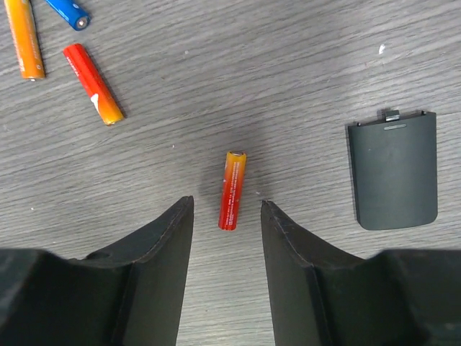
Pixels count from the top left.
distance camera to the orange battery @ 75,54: 14.0cm.
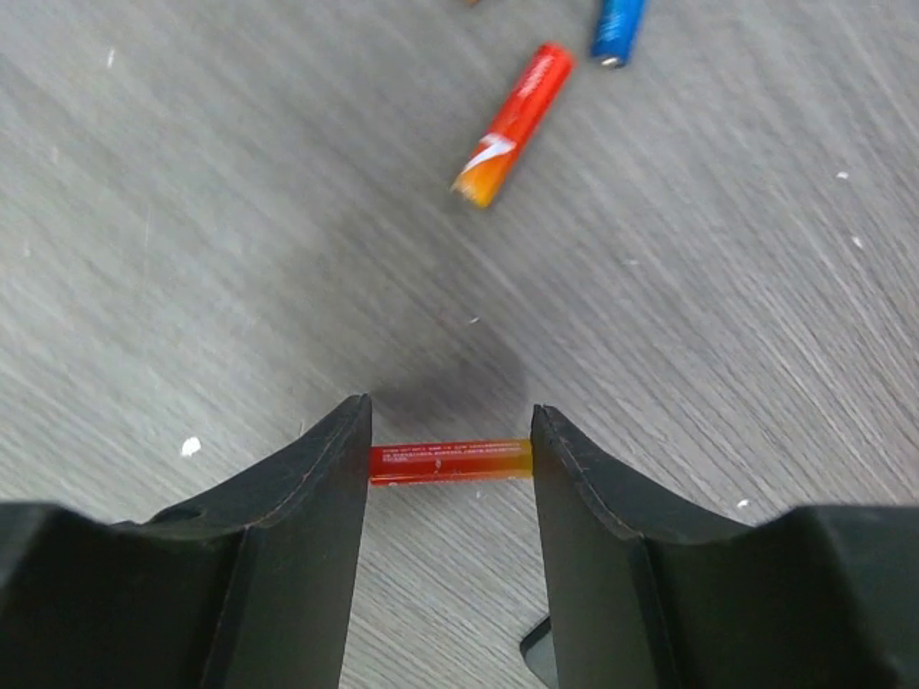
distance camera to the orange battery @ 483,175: 13.9cm.
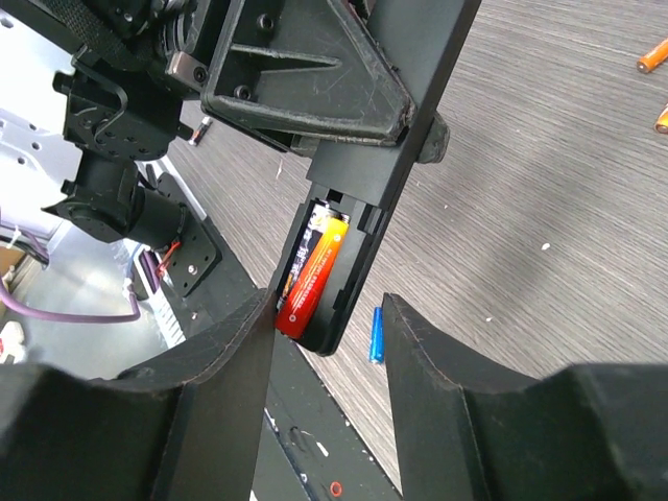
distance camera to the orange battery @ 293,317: 13.7cm.
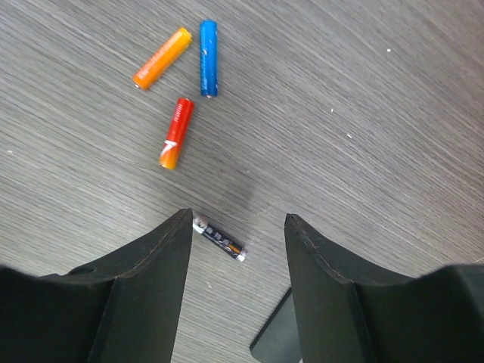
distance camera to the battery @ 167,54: 16.8cm.
